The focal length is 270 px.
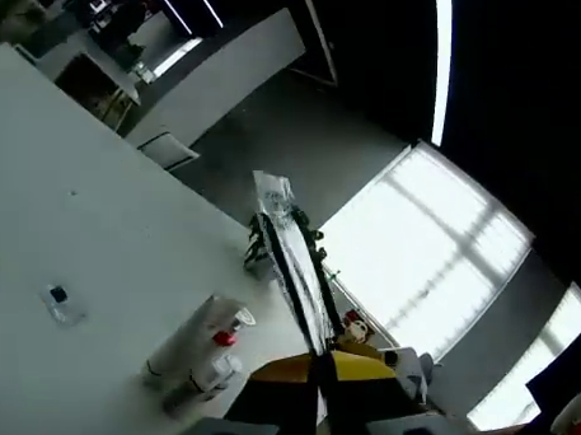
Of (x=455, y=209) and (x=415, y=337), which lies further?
(x=455, y=209)

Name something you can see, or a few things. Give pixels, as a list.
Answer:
- white table (12, 206)
- flat black sachet (289, 260)

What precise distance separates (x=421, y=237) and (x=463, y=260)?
492mm

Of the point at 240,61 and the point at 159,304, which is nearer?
the point at 159,304

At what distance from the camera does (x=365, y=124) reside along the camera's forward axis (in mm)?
3054

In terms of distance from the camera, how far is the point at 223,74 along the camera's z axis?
2.613m

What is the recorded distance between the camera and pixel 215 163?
11.538 ft

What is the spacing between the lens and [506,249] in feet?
6.608

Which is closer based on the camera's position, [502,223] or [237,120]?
[502,223]

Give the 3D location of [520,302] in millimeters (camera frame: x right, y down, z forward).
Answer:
(2168, 778, 1745)

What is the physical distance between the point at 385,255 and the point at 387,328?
2.357 feet

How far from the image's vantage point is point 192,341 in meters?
0.268

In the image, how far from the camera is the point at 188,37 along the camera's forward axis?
465.0cm

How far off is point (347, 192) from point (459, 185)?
1.242m

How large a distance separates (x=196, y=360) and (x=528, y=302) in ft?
9.291

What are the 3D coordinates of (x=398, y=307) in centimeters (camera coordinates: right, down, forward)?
(100.4, 83.4, 226.5)

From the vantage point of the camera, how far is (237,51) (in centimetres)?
249.6

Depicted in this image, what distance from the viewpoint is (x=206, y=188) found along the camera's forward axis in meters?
3.414
